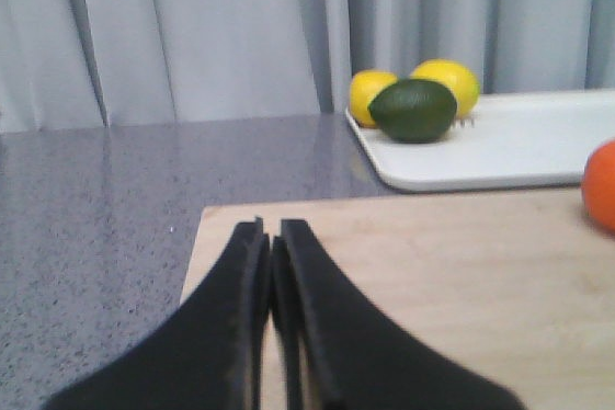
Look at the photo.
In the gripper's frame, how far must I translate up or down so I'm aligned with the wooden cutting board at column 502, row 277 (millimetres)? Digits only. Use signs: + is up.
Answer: -101
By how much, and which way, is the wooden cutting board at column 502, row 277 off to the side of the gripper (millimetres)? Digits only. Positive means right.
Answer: +125
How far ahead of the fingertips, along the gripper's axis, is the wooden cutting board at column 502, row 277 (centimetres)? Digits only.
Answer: 14.3
